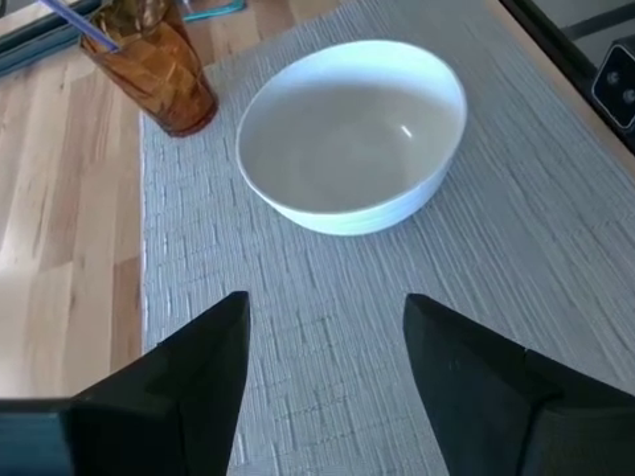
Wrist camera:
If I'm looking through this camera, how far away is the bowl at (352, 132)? 36.0 cm
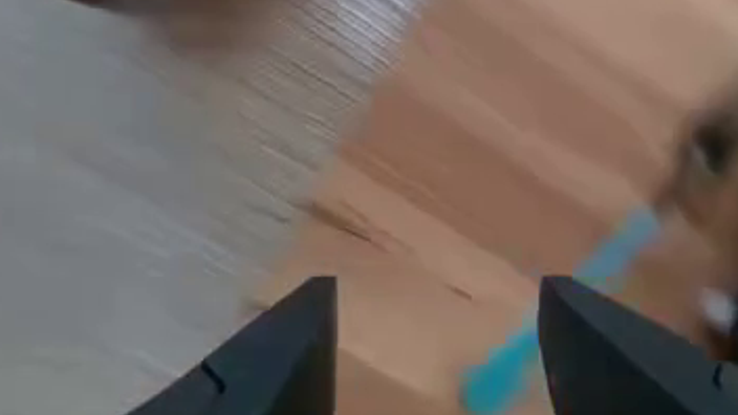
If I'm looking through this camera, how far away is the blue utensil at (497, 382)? 24.3 cm
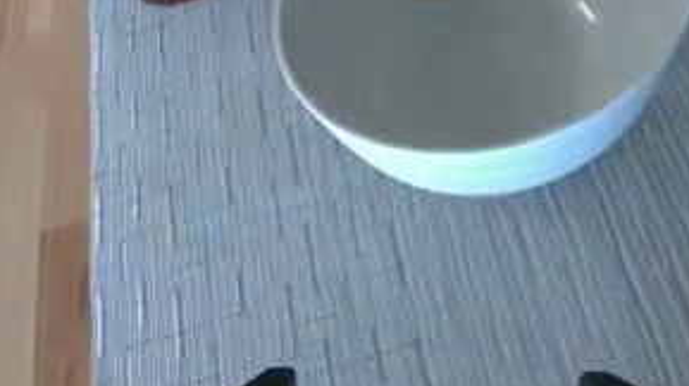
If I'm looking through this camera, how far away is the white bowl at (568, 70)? 33.9 cm
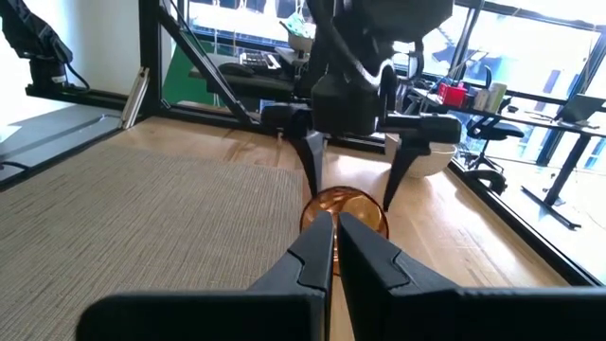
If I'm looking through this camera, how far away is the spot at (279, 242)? 37.8 cm
